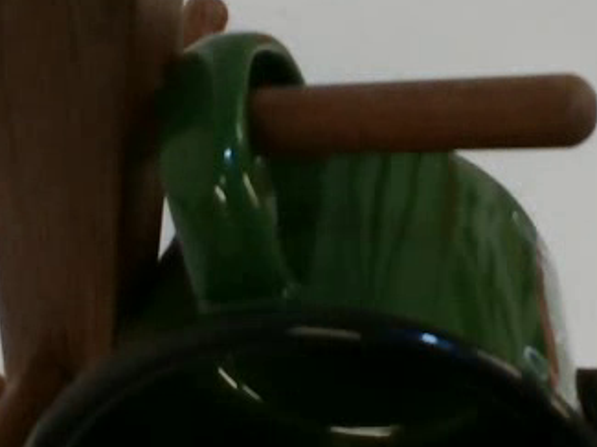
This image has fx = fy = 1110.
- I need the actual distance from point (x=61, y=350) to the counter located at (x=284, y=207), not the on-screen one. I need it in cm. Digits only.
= Not found.
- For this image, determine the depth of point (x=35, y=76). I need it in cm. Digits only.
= 14.1
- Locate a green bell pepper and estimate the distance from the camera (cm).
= No green bell pepper in this image.
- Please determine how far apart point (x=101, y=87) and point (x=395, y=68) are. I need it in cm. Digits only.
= 42.4
